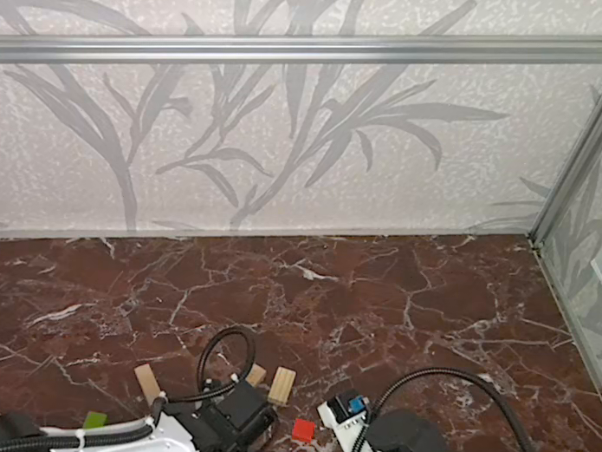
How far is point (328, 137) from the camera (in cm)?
112.6
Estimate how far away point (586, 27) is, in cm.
96.6
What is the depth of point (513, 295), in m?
1.16
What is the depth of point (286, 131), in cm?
111.5
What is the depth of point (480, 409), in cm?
100.4
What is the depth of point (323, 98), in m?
1.06
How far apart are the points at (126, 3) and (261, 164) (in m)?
0.37
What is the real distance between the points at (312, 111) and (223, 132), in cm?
15.7
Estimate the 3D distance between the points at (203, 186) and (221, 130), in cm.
12.6
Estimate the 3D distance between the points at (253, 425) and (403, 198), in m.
0.68
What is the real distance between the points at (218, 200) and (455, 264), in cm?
46.4
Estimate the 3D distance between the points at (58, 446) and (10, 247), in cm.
78.9
